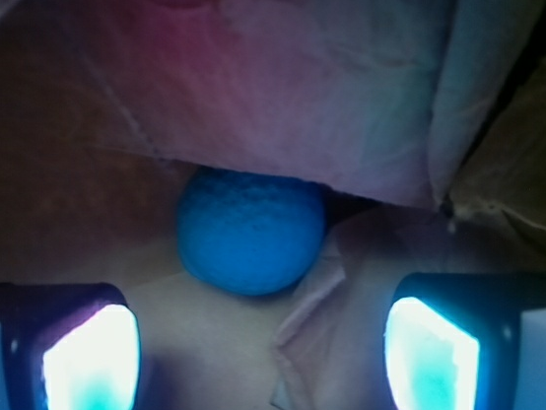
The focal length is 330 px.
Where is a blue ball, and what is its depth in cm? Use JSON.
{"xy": [249, 229], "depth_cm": 8.3}
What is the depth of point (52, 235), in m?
0.103
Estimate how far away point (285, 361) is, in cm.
9.1
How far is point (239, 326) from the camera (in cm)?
9.8
